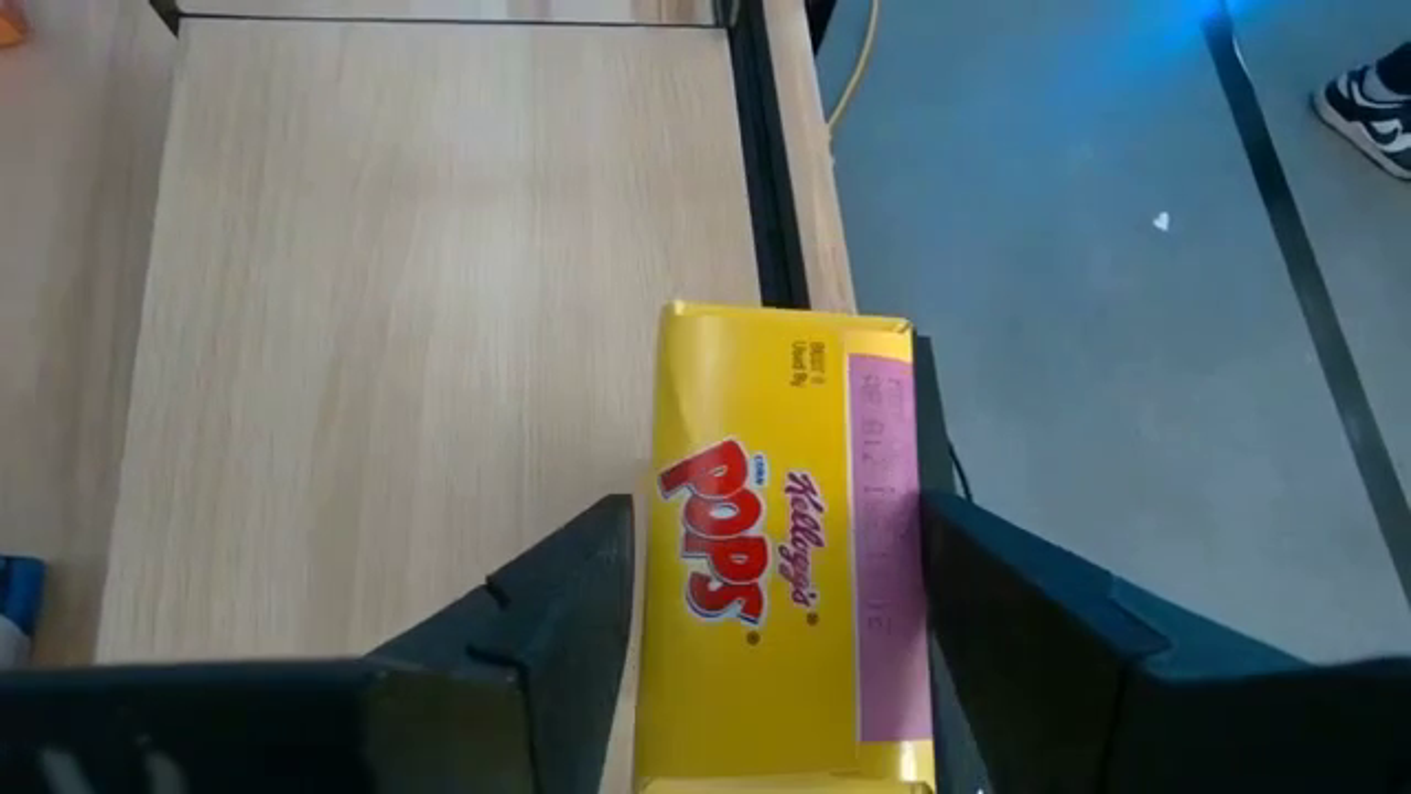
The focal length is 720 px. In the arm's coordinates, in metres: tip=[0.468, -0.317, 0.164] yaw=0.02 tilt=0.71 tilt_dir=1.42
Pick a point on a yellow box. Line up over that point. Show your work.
Yellow box: at (777, 561)
Where the gripper would land: (784, 520)
Gap right in the image ≈ -0.003 m
Gap up in the image ≈ -0.007 m
Image right, in the arm's axes = (cos(yaw), sin(yaw)) = (cos(0.02), sin(0.02)) = (1.000, 0.020)
Image up, in the arm's axes = (-sin(yaw), cos(yaw)) = (-0.020, 1.000)
Move = gap right × image right + gap up × image up = -0.003 × (1.000, 0.020) + (-0.007) × (-0.020, 1.000) = (-0.003, -0.007) m
Goal = tip + move = (0.468, -0.317) + (-0.003, -0.007) = (0.465, -0.324) m
Length of the move = √((-0.003)² + (-0.007)²) = 0.008 m
Lined up before the move (within 0.02 m)? 0.008 < 0.02, so yes
